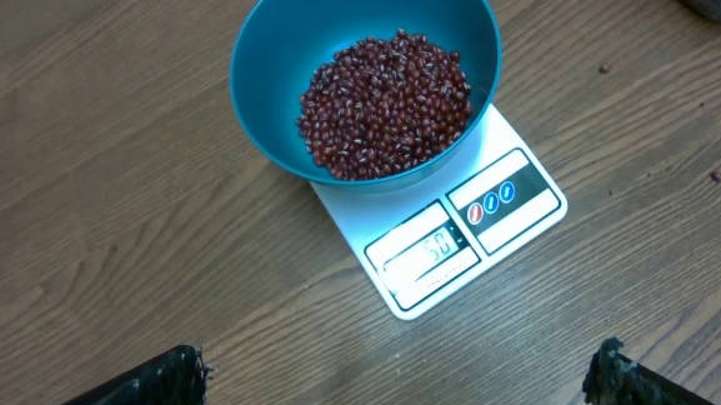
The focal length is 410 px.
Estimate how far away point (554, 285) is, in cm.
29.8
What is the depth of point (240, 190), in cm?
34.6
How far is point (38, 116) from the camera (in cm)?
39.2
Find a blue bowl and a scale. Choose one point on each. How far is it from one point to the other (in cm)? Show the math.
Blue bowl: at (295, 31), depth: about 29.3 cm
Scale: at (429, 231), depth: about 29.9 cm
Difference across the image: about 17.5 cm
Depth difference = 29.9 - 29.3 = 0.6 cm
Distance = sqrt(difference across the image^2 + depth difference^2) = sqrt(17.5^2 + 0.6^2) = 17.5 cm
